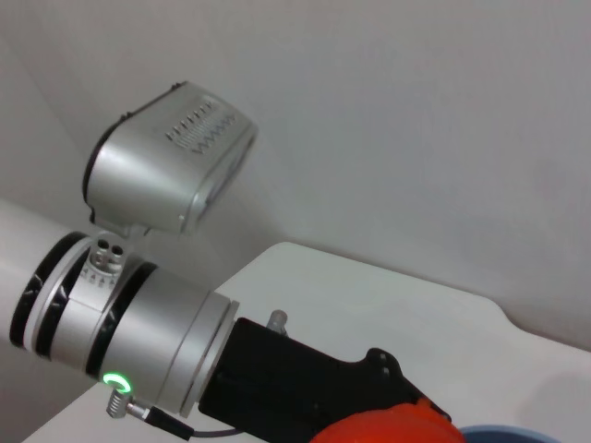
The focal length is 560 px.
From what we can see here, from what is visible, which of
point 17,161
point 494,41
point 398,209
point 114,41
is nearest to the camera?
point 494,41

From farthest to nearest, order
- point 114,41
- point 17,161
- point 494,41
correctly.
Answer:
point 17,161 → point 114,41 → point 494,41

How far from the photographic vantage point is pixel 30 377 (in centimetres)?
146.2

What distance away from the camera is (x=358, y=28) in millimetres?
438

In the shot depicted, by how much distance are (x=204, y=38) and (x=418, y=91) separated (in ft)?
0.943

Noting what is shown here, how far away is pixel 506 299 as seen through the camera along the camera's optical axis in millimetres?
508

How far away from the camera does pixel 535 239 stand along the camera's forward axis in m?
0.438

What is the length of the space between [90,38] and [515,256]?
2.395ft

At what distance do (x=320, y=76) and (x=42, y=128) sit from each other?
106.8cm

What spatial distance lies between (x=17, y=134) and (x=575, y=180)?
1.296 metres

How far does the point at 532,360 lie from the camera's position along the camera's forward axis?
448 mm

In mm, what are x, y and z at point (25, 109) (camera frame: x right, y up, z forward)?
(-648, 266, 1324)

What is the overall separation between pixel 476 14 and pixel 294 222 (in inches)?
17.36

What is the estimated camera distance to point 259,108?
627 millimetres

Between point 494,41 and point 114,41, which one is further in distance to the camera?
point 114,41

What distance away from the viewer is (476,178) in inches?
17.57

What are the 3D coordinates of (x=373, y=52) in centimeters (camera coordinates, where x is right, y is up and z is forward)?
(5.6, 13.4, 44.2)

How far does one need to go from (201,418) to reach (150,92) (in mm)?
496

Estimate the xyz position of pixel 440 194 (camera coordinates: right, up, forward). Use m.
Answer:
(0.121, 0.025, 0.492)

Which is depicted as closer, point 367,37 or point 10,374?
point 367,37

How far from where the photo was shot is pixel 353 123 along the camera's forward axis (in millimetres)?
520

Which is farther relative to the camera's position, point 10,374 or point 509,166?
point 10,374

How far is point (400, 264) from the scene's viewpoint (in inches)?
24.21
